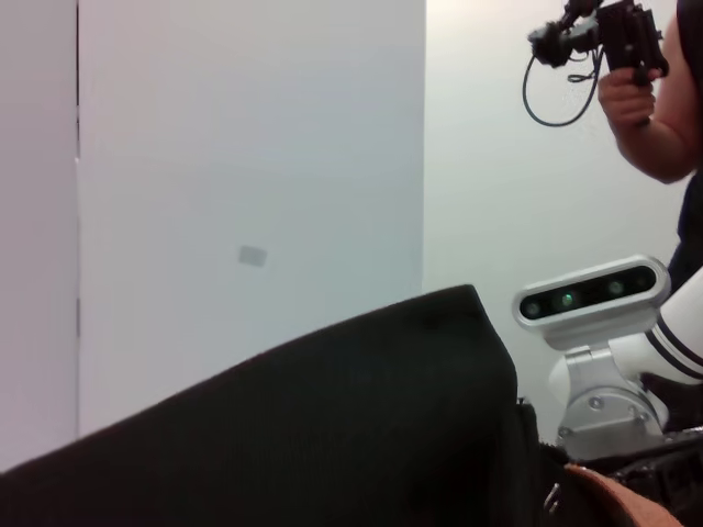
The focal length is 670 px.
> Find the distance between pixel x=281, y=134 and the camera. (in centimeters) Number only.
77.6
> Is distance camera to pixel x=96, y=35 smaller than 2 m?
yes
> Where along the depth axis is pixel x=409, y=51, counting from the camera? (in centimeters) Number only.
78.1
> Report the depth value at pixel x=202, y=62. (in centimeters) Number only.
77.0
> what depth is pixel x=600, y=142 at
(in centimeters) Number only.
195.9
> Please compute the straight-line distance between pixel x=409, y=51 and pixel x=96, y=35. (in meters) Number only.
0.357
